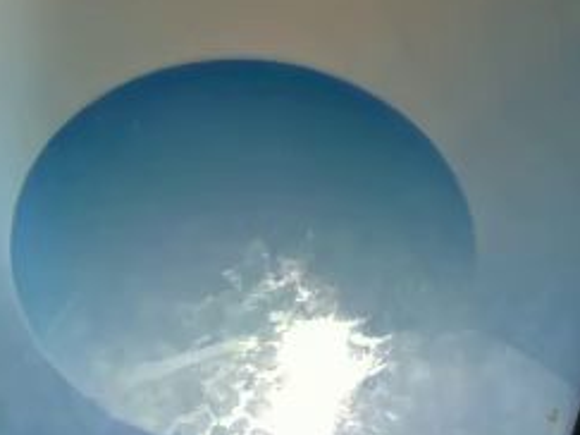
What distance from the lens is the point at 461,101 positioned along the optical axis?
7.1cm

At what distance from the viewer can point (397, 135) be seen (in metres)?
0.07

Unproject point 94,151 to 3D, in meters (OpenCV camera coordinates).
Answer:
(-0.018, -0.006, 0.070)

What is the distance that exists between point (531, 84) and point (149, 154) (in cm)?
3.5

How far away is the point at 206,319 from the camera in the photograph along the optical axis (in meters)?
0.08

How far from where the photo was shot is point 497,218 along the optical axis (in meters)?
0.08

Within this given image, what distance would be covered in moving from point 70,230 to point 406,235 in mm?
32

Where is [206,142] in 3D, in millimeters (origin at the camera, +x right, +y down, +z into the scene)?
(-8, -7, 71)

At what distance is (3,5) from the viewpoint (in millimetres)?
65

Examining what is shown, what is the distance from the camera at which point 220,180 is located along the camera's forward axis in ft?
0.24

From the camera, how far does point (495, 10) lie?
0.07 m

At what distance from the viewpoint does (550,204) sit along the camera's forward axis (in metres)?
0.08

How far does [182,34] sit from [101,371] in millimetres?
36

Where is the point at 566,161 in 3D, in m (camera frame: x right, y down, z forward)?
(0.026, -0.005, 0.074)

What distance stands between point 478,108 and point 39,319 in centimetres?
4.7

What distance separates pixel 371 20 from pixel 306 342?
0.109ft

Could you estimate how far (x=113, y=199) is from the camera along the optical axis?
0.07 meters

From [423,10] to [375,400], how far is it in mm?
41
